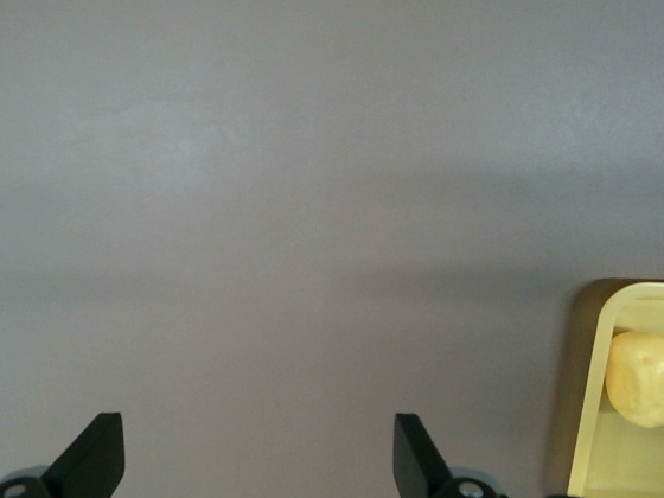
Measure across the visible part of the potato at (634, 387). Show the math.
Physical span ≈ 8.4 cm
Endpoints: (634, 331), (634, 423)
Span in pixels = 423 − 331 = 92 px
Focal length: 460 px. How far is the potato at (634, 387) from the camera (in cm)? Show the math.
Distance = focal length × physical span ÷ span in pixels = 460 × 8.4 ÷ 92 = 42.0 cm
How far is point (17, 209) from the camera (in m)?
0.469
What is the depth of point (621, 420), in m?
0.452
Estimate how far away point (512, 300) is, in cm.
43.7
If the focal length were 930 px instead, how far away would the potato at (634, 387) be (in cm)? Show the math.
Distance = focal length × physical span ÷ span in pixels = 930 × 8.4 ÷ 92 = 84.9 cm
